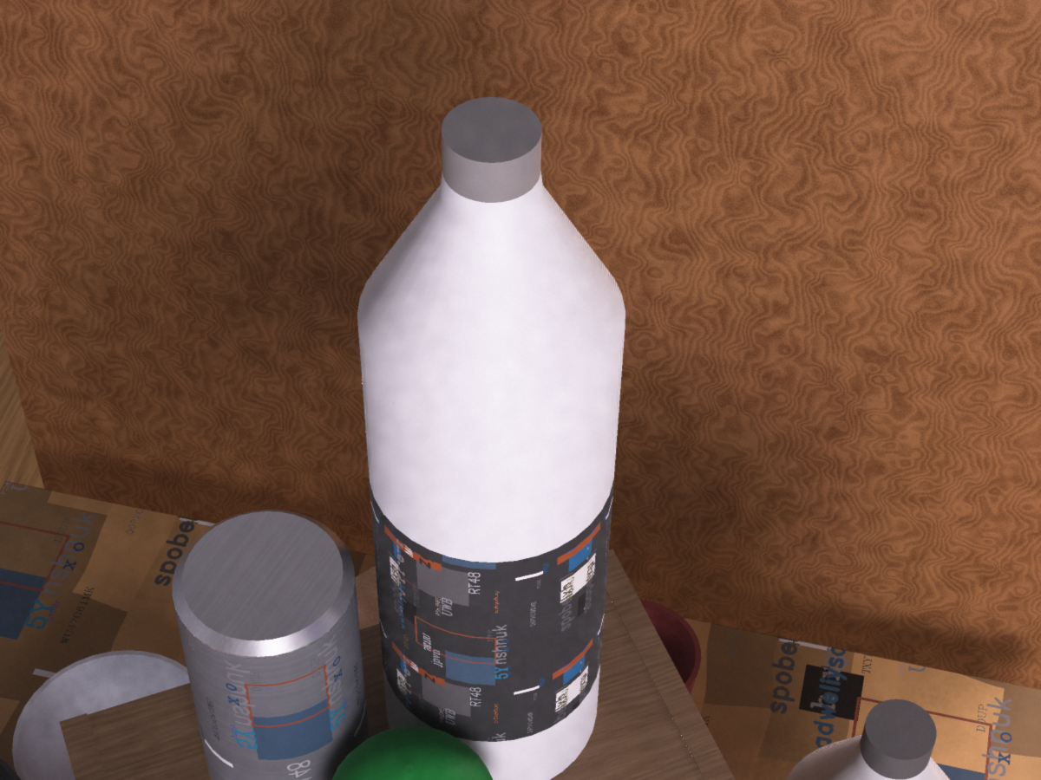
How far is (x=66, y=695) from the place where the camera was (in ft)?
3.838

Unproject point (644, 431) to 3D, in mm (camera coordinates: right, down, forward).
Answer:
(76, 25, 1209)

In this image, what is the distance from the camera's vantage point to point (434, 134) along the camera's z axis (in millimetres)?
1070

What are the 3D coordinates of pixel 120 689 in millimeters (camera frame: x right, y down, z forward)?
(-242, 181, 1182)

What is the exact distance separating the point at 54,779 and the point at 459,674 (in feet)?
1.664

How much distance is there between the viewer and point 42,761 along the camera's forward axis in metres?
1.149

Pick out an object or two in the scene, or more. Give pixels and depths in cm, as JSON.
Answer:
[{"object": "bottle", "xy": [493, 452], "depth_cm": 62.6}]

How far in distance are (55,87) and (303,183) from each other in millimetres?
150

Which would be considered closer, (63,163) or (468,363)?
(468,363)

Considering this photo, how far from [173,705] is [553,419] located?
10.77 inches

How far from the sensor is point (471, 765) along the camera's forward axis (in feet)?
2.392

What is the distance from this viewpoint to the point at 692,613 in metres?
1.335

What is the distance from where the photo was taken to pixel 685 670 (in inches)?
44.10

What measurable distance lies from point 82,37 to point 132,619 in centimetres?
37.5

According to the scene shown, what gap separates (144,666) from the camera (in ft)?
3.863

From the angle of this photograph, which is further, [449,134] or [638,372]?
[638,372]

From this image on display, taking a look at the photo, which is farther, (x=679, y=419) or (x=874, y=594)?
(x=874, y=594)

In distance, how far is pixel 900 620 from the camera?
1287 millimetres
